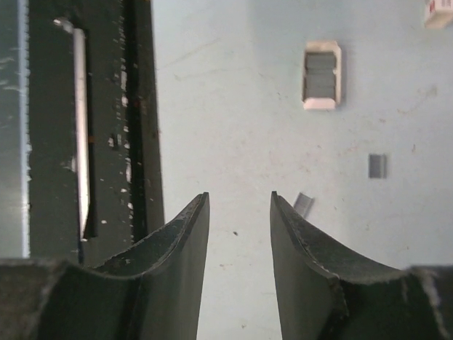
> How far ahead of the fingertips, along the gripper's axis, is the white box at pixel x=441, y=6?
Roughly 7.5 inches.
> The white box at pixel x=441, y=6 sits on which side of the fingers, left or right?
Right.
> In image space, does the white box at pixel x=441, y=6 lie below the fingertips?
No.
